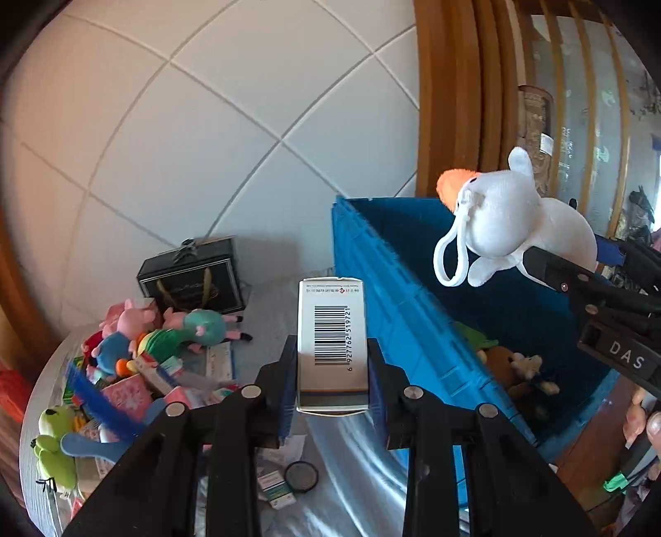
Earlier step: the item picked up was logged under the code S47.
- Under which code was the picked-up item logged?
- Code S47.
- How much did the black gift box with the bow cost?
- The photo can't tell us what the black box cost.
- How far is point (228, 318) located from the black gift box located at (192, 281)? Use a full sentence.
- Point (228, 318) and the black gift box located at (192, 281) are 0.135 metres apart.
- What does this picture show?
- A gripper's view of a cluttered table where one gripper holds a small box and another holds a white plush toy by a bin.
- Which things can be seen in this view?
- There are two black grippers, a small box with a barcode, a white plush toy, a blue bin, a black box with a bow and a pile of colourful toys.
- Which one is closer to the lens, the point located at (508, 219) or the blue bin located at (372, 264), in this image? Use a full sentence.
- Comparing how far the point located at (508, 219) and the blue bin located at (372, 264) are from the camera, the nearer is the point located at (508, 219).
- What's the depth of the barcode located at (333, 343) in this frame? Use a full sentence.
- The estimated depth of the barcode located at (333, 343) from the camera is 0.104 metres.
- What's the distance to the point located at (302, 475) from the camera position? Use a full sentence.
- The distance from the camera to the point located at (302, 475) is 0.308 metres.
